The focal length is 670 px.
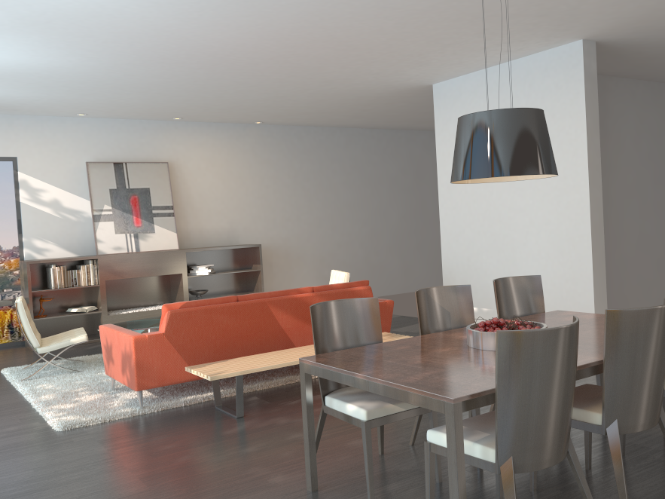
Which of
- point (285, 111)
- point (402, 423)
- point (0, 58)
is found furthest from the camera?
point (285, 111)

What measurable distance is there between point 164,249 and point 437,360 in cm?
726

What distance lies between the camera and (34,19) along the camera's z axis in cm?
524

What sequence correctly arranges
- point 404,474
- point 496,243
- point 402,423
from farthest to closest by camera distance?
point 496,243 > point 402,423 > point 404,474

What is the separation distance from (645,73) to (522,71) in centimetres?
238

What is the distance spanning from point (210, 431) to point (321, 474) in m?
1.23

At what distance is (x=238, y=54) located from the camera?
21.7 ft

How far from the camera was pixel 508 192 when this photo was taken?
25.4 feet

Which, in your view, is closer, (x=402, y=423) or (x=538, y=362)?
(x=538, y=362)

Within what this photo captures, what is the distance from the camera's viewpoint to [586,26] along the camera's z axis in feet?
20.8

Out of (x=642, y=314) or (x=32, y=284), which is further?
(x=32, y=284)

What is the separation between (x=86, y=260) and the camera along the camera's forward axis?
918 centimetres

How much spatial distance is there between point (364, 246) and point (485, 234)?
4.48 meters

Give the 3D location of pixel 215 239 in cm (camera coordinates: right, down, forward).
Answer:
(-188, -16, 1073)

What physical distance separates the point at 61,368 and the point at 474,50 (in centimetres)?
552

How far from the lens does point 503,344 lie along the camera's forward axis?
258 cm

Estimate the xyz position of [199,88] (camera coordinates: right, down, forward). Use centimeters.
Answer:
(-162, -195, 810)

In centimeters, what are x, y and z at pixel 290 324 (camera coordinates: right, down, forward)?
(-38, 67, 595)

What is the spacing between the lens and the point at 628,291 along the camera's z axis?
9.01 metres

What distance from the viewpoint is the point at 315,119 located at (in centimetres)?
1098

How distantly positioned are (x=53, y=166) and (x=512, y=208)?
627 cm

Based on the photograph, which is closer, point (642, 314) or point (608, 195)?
point (642, 314)

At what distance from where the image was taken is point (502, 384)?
2602 millimetres
